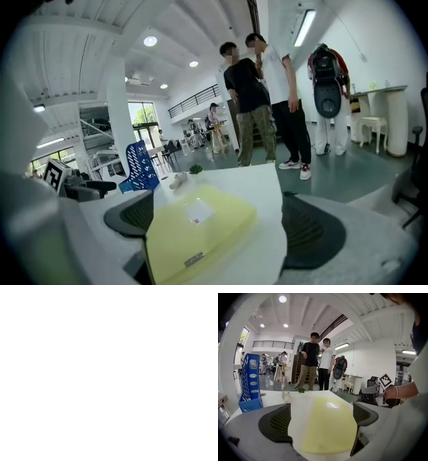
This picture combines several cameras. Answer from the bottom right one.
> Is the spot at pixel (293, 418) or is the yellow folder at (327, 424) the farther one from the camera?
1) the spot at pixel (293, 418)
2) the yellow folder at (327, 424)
1) the spot at pixel (293, 418)
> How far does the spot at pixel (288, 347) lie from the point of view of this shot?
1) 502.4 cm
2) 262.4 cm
1) 502.4 cm
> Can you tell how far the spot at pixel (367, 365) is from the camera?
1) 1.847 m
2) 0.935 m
1) 1.847 m
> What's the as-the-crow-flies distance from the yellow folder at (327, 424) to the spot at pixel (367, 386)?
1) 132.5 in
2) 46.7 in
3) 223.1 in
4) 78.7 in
4) 78.7 in
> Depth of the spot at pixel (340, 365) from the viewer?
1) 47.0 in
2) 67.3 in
2) 67.3 in
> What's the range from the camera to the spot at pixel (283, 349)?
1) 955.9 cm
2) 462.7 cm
2) 462.7 cm
